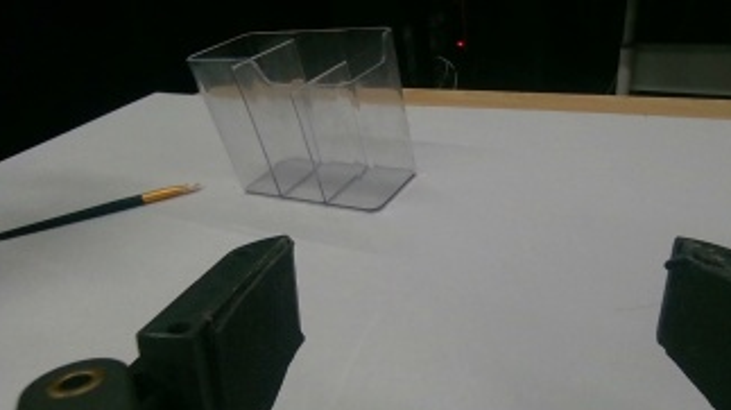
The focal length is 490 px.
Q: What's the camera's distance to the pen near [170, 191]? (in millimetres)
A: 383 millimetres
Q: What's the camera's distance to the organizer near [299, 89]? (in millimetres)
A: 284 millimetres
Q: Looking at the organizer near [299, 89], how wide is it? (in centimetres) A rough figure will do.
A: 13 centimetres
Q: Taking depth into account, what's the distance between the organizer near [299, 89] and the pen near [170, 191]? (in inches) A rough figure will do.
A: 7 inches
